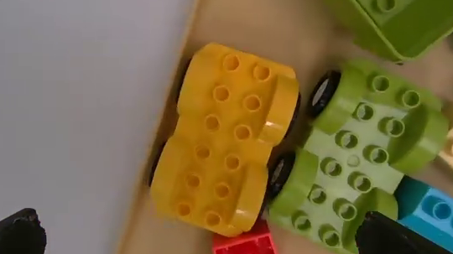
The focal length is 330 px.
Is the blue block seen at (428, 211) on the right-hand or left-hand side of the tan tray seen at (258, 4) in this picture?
right
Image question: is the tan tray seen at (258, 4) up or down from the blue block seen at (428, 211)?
up
